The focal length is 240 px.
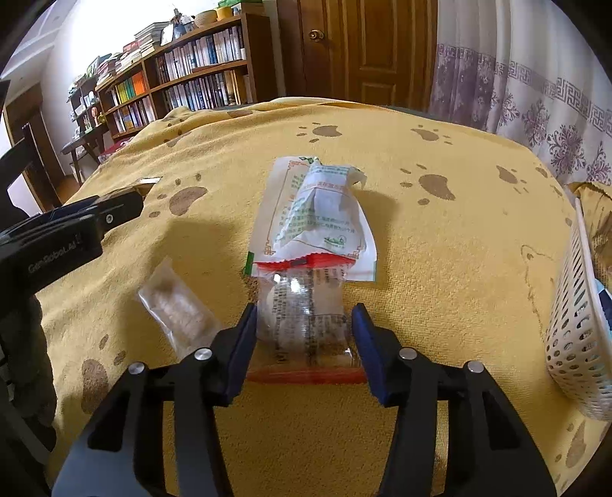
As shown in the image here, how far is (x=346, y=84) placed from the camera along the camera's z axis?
3.278 feet

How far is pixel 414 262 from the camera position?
0.481ft

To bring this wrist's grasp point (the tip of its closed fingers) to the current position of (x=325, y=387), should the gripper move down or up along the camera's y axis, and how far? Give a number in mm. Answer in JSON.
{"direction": "down", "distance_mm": 32}

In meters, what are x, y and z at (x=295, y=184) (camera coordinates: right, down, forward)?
(-0.006, -0.047, 0.164)

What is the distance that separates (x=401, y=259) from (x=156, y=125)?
466 millimetres

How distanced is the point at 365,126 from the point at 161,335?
1.110ft

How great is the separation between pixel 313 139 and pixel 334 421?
0.28m

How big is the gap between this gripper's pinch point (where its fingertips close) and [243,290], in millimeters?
43

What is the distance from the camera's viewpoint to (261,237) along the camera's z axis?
15.0cm

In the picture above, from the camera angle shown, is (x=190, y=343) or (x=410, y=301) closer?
(x=190, y=343)

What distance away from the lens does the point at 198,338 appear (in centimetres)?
10.7

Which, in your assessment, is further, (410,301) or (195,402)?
(410,301)

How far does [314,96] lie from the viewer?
1108mm

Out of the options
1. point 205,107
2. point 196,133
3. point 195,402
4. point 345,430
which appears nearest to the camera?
point 195,402

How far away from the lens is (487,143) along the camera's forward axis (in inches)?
10.67

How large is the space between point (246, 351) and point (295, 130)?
0.947 feet

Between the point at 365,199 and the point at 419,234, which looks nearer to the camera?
the point at 419,234

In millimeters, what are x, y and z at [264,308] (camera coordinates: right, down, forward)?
(-20, 30, 116)

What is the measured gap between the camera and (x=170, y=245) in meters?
0.17

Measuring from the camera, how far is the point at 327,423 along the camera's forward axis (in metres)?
0.09

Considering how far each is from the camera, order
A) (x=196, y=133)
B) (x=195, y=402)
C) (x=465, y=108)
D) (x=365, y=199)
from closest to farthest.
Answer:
(x=195, y=402) < (x=365, y=199) < (x=196, y=133) < (x=465, y=108)

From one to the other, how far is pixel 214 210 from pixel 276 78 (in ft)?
4.16

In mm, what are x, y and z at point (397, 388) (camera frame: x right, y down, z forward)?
(31, 46, 63)

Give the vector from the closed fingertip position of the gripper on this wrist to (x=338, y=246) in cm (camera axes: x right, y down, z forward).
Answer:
(2.1, -3.9, 1.5)

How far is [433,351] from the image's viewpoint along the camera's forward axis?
0.11 m

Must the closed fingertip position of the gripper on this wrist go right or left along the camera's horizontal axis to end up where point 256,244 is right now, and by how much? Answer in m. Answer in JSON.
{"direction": "left", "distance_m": 0.031}

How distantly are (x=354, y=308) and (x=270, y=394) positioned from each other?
0.202 ft
